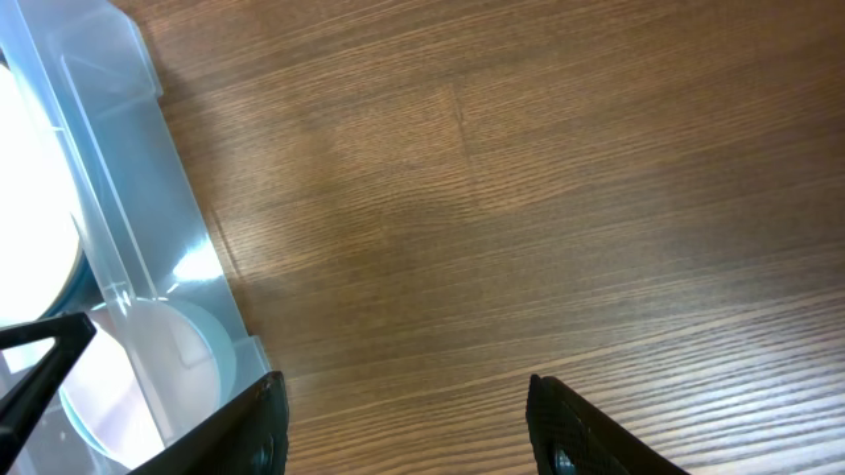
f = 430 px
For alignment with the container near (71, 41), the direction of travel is left.
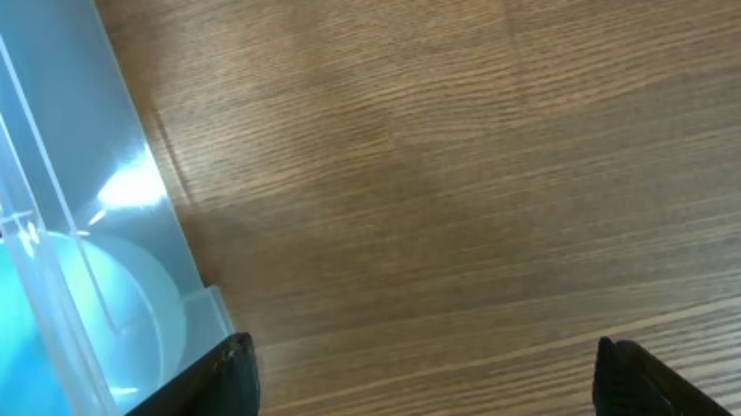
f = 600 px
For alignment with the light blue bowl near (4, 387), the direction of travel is left.
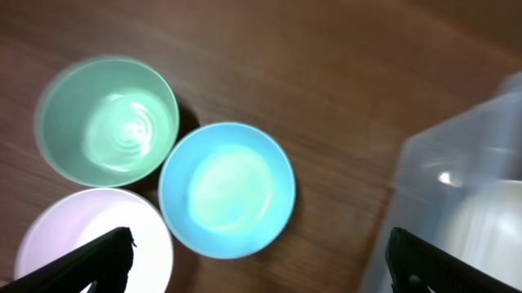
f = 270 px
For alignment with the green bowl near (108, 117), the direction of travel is left.
